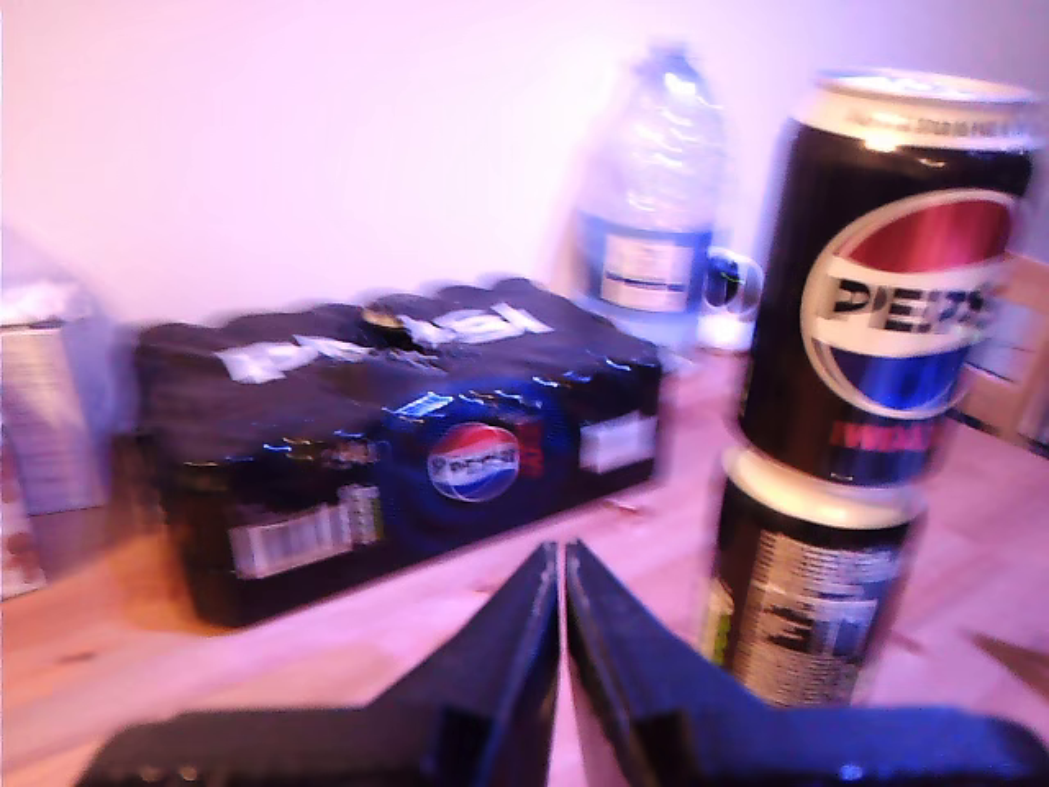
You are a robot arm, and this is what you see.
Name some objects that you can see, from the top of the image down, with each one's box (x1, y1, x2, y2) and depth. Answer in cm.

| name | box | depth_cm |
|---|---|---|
| clear plastic water bottle | [575, 44, 724, 351] | 74.8 |
| black pepsi can | [739, 71, 1039, 485] | 18.7 |
| black pepsi multipack | [136, 279, 662, 625] | 45.5 |
| white cardboard box | [0, 444, 46, 598] | 48.0 |

